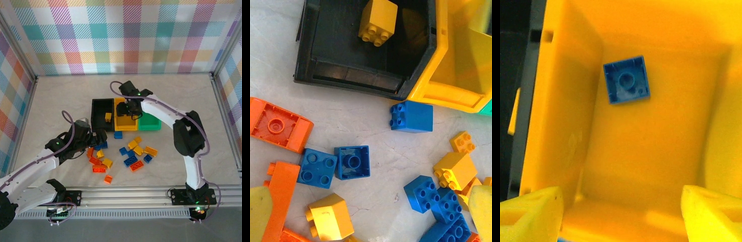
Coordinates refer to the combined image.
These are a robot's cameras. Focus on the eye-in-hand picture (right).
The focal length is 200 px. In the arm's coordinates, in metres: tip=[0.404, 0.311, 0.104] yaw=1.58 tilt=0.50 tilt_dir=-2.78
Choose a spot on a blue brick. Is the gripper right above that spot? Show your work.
Blue brick: pixel (626, 79)
Going straight down, the gripper lands at: (638, 161)
Offset right in the image: about -0.005 m
Offset up in the image: about 0.067 m
Image right, in the arm's axes = (cos(yaw), sin(yaw)) = (cos(1.58), sin(1.58)) = (-0.009, 1.000)
Image up, in the arm's axes = (-sin(yaw), cos(yaw)) = (-1.000, -0.009)
Move = offset right * image right + offset up * image up = -0.005 * (-0.009, 1.000) + 0.067 * (-1.000, -0.009) = (-0.067, -0.006) m
Target = tip + move = (0.404, 0.311) + (-0.067, -0.006) = (0.337, 0.305) m
Length of the move = sqrt((-0.067)^2 + (-0.006)^2) = 0.067 m
Lined up (within 0.02 m)? 0.067 >= 0.02, so no
